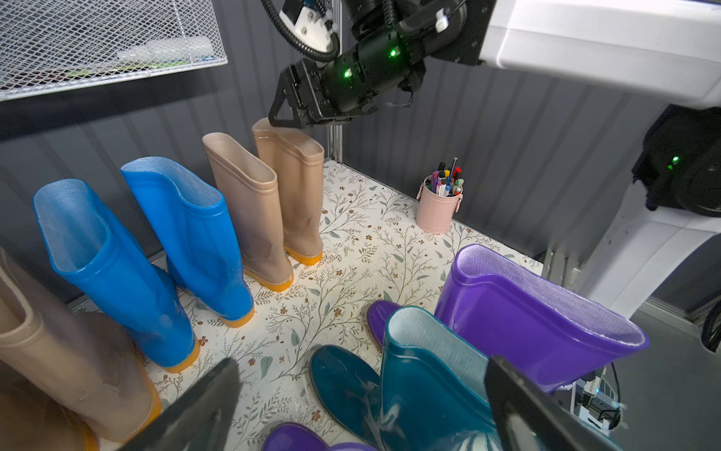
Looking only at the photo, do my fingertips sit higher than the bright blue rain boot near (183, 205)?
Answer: No
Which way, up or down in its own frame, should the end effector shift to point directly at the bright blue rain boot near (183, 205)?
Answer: Down
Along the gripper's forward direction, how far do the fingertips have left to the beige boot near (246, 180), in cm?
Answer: 27.1 centimeters
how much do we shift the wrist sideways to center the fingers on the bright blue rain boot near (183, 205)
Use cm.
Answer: 20.8 centimeters to the left
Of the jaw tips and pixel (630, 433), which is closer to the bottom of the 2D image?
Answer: Pixel (630, 433)
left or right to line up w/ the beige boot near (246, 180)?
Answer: Left
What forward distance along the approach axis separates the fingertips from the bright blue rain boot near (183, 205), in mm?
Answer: 213 millimeters
